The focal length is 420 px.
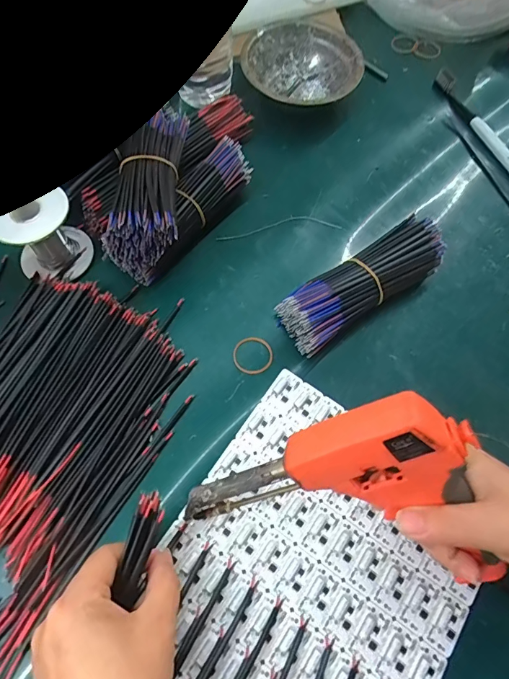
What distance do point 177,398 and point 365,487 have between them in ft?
0.541

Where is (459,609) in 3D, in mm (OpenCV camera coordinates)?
(140, 184, 289)

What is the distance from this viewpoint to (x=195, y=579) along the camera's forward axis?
0.292 metres

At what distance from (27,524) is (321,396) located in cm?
23.4

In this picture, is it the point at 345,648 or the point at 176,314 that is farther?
the point at 176,314

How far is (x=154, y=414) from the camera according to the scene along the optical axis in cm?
33.5

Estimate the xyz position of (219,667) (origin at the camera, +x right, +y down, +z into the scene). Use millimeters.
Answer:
(-23, 211, 273)

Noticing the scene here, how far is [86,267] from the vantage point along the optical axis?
37.8 cm

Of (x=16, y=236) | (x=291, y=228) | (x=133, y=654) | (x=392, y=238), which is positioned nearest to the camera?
(x=133, y=654)

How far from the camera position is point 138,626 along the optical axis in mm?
223

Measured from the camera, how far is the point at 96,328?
34.9cm

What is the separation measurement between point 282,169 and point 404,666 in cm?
42.3

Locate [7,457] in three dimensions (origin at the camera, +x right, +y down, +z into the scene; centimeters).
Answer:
(-18.1, 8.6, 31.0)

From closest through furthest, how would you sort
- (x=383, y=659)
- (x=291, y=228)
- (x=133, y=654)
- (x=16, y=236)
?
(x=133, y=654) < (x=383, y=659) < (x=16, y=236) < (x=291, y=228)

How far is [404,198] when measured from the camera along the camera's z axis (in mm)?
417

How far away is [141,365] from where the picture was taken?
0.348 metres

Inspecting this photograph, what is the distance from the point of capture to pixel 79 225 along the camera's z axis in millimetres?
396

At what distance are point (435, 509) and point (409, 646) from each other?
0.400ft

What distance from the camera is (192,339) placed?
1.189 feet

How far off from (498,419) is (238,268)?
0.253 m

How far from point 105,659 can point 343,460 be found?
0.495ft

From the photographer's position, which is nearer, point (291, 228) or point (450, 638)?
point (450, 638)
